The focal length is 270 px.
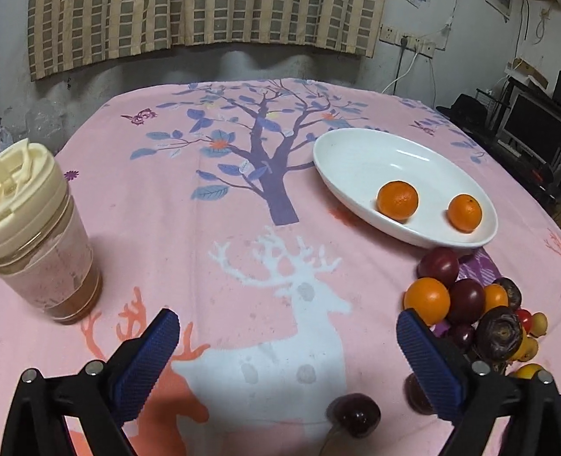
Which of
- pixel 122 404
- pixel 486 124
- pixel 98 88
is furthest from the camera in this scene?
pixel 486 124

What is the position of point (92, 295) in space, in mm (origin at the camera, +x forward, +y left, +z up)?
(166, 146, -51)

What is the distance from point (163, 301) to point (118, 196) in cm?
15.0

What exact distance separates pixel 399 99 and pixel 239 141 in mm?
571

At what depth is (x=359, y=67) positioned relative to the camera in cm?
101.6

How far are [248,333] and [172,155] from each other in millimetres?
257

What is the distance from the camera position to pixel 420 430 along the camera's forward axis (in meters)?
0.122

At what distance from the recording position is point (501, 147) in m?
0.868

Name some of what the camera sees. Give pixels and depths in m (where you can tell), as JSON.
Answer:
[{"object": "dark cherry", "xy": [356, 415], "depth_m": 0.116}, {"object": "white oval dish", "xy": [352, 160], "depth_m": 0.352}, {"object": "monitor", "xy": [539, 125]}, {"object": "cream-lidded tumbler", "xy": [30, 234]}]

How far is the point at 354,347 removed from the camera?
0.170 m

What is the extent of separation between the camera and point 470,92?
1.101 metres

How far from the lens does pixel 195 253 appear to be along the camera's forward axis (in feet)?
0.704

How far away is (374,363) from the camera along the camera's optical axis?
0.162 metres

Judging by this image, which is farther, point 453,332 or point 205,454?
point 453,332

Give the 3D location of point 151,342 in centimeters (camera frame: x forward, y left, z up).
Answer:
(8.1, 4.6, -4.0)

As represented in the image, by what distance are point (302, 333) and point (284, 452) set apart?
84 mm

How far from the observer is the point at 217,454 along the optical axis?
0.109 m

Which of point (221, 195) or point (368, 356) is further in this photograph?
point (221, 195)
